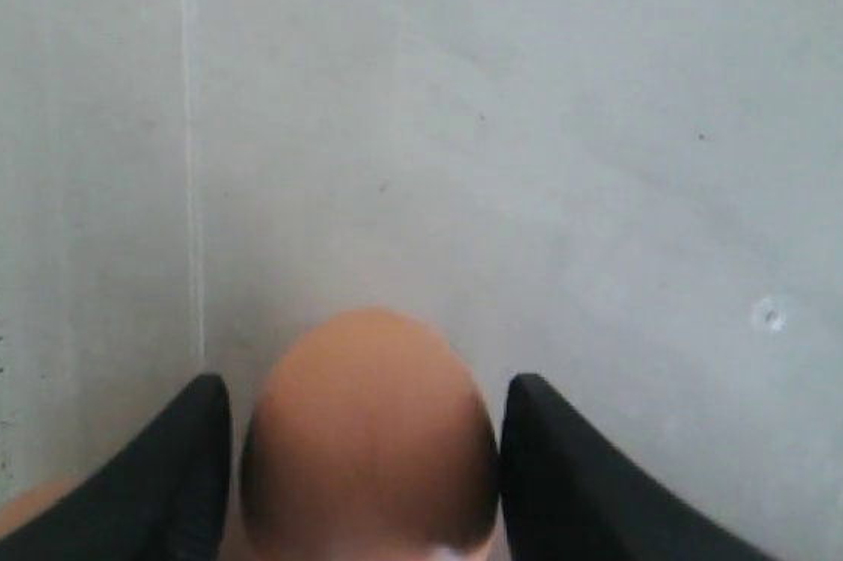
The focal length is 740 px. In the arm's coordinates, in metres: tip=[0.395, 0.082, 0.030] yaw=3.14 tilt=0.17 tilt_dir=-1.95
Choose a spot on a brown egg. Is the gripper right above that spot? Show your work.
Brown egg: pixel (368, 471)
Where the gripper would land: (371, 428)
Gap right in the picture ≈ -0.002 m
Gap up in the picture ≈ 0.001 m
Picture right, in the arm's axes = (cos(yaw), sin(yaw)) = (cos(3.14), sin(3.14)) = (-1.000, 0.002)
Picture up, in the arm's axes = (-sin(yaw), cos(yaw)) = (-0.002, -1.000)
Move = gap right * picture right + gap up * picture up = -0.002 * (-1.000, 0.002) + 0.001 * (-0.002, -1.000) = (0.002, -0.001) m
Goal = tip + move = (0.395, 0.082) + (0.002, -0.001) = (0.397, 0.081) m
Length of the move = sqrt(0.002^2 + (-0.001)^2) = 0.002 m
Lined up (within 0.02 m)? 0.002 < 0.02, so yes
